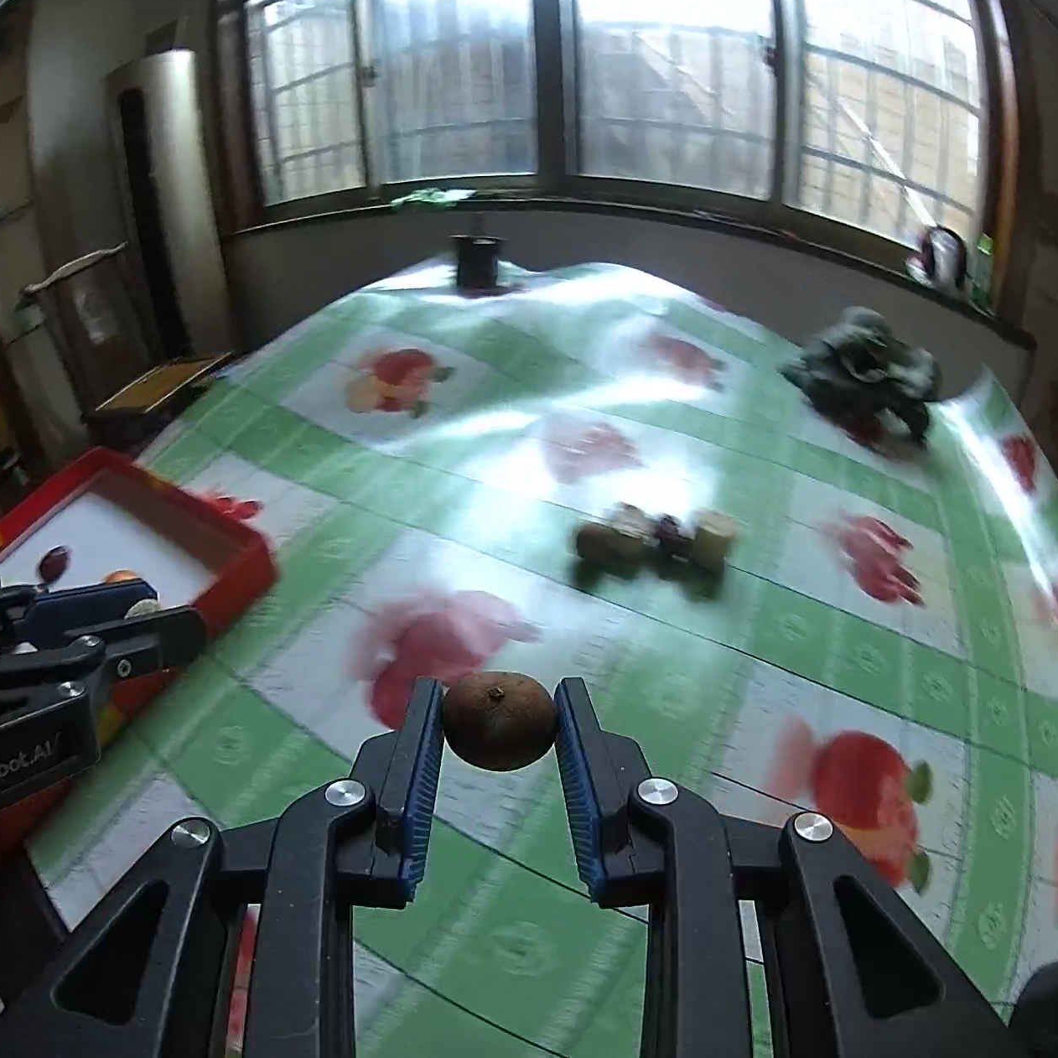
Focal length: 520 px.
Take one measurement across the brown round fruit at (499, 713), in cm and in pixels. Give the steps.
Physical size ≈ 2.2 cm
Edges: (499, 671), (499, 770)
Size in pixels = 770 - 671 = 99 px
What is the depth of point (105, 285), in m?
1.199
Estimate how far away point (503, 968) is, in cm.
13.7
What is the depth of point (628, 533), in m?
0.271
